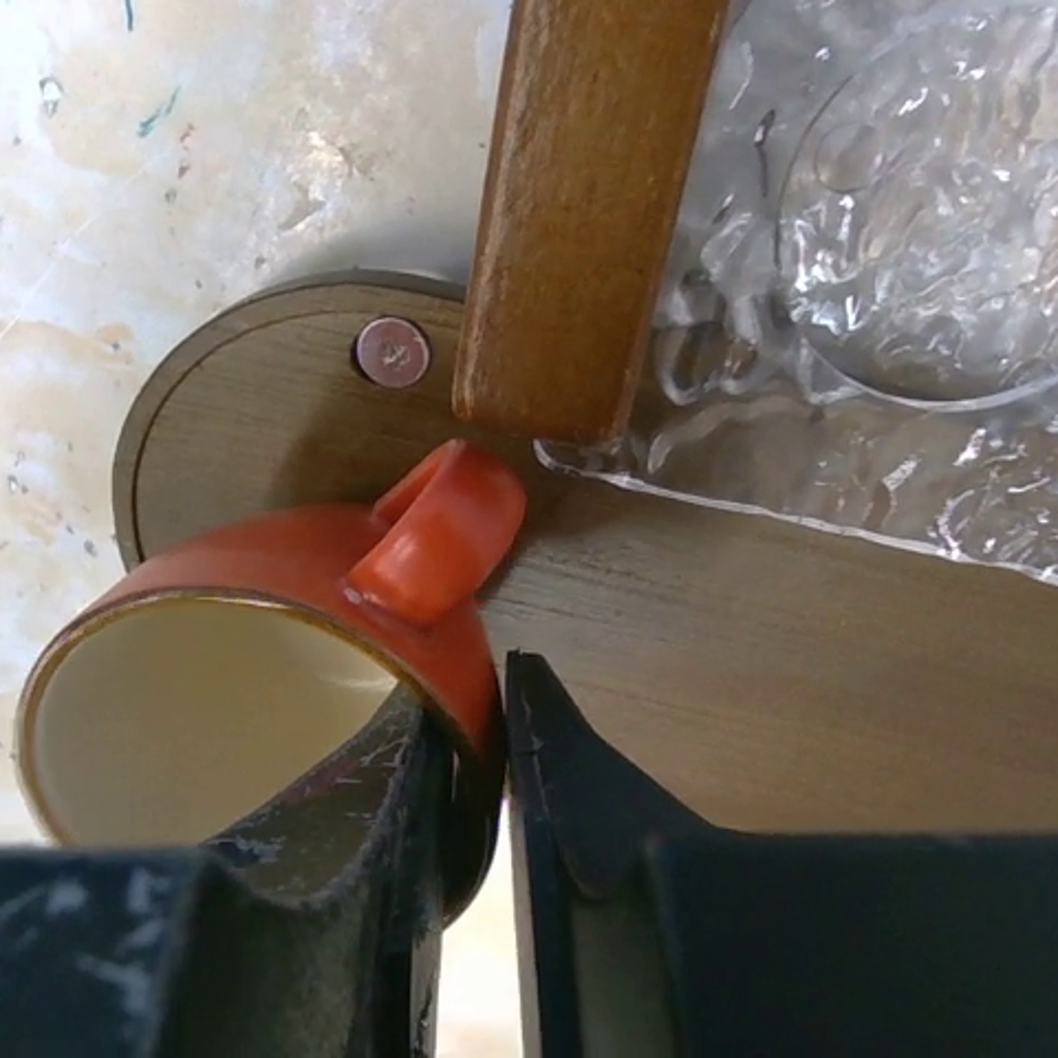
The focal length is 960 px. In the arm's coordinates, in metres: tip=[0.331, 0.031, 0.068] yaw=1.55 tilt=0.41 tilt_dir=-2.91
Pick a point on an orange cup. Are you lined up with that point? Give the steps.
Orange cup: pixel (225, 666)
Going straight down, the gripper lands at: (503, 579)
Gap right in the image ≈ -0.035 m
Gap up in the image ≈ 0.007 m (measured parallel to the ground, though from here the point appears below the landing spot)
Image right, in the arm's axes = (cos(yaw), sin(yaw)) = (cos(1.55), sin(1.55)) = (0.021, 1.000)
Image up, in the arm's axes = (-sin(yaw), cos(yaw)) = (-1.000, 0.021)
Move = gap right × image right + gap up × image up = -0.035 × (0.021, 1.000) + 0.007 × (-1.000, 0.021) = (-0.008, -0.035) m
Goal = tip + move = (0.331, 0.031) + (-0.008, -0.035) = (0.323, -0.004) m
Distance to move = √((-0.008)² + (-0.035)²) = 0.036 m
Lined up (within 0.02 m)? 0.036 ≥ 0.02, so no
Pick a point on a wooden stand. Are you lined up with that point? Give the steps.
Wooden stand: pixel (849, 684)
Going straight down, the gripper lands at: (503, 579)
Gap right in the image ≈ 0.064 m
Gap up in the image ≈ -0.018 m
Image right, in the arm's axes = (cos(yaw), sin(yaw)) = (cos(1.55), sin(1.55)) = (0.021, 1.000)
Image up, in the arm's axes = (-sin(yaw), cos(yaw)) = (-1.000, 0.021)
Move = gap right × image right + gap up × image up = 0.064 × (0.021, 1.000) + (-0.018) × (-1.000, 0.021) = (0.019, 0.064) m
Goal = tip + move = (0.331, 0.031) + (0.019, 0.064) = (0.350, 0.095) m
Distance to move = √(0.019² + 0.064²) = 0.067 m
Lined up (within 0.02 m)? 0.067 ≥ 0.02, so no
